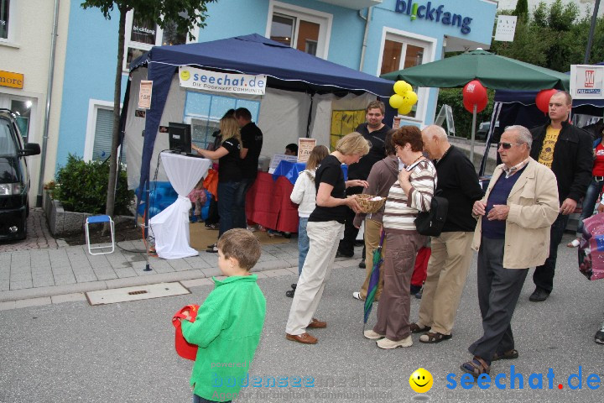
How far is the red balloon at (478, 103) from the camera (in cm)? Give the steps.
Edge pixels: (462, 103), (488, 102)
Physical size ≈ 37.7 cm
Apparent size = √((488 − 462)² + (103 − 102)²) = 26 px
Focal length ≈ 540 px
Depth = focal length × physical size / apparent size = 540 × 37.7 / 26 = 783.0 cm
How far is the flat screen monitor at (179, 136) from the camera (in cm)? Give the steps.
Edge pixels: (179, 122), (179, 153)
Physical size ≈ 37.8 cm
Apparent size = 153 − 122 = 31 px
Depth = focal length × physical size / apparent size = 540 × 37.8 / 31 = 658.5 cm
